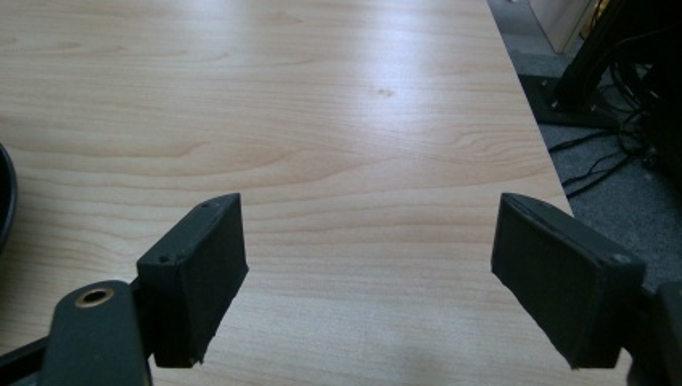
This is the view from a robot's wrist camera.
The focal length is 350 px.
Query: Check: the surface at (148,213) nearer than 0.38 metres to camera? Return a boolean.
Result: true
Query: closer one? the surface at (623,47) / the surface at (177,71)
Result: the surface at (177,71)
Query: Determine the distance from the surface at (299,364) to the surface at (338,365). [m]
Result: 0.014 metres
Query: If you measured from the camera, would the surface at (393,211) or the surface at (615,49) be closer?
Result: the surface at (393,211)
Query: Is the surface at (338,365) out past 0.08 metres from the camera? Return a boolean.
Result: true
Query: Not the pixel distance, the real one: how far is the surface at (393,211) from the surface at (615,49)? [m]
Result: 1.480 metres
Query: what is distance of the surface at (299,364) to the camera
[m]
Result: 0.127 metres
